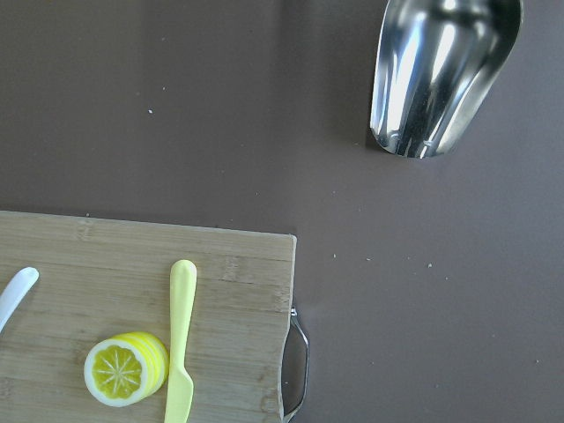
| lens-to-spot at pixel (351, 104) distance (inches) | 13.5 |
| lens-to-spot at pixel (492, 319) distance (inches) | 13.4 |
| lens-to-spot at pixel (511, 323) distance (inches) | 13.4 |
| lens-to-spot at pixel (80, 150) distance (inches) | 14.5 |
